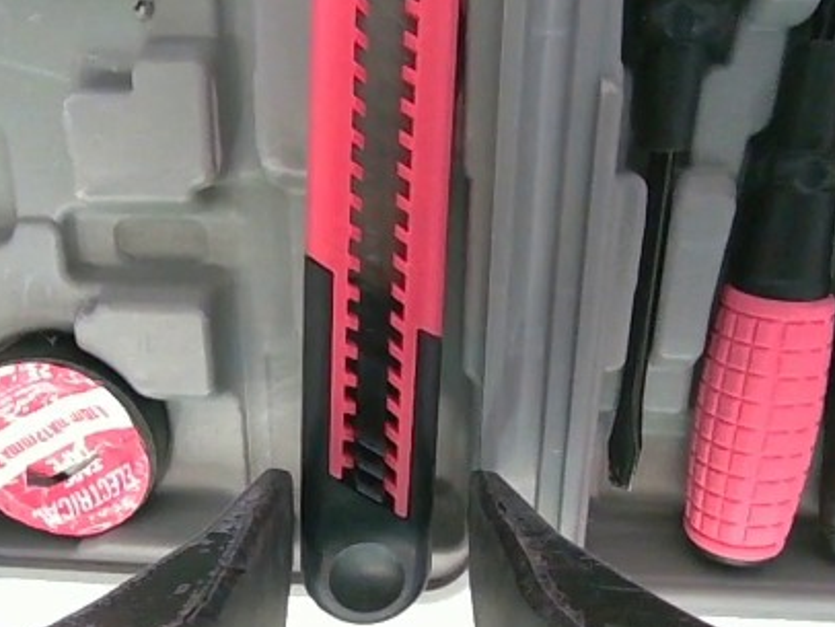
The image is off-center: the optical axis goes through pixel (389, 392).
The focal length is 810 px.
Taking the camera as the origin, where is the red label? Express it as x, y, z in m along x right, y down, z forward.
(-0.071, 0.012, 0.168)
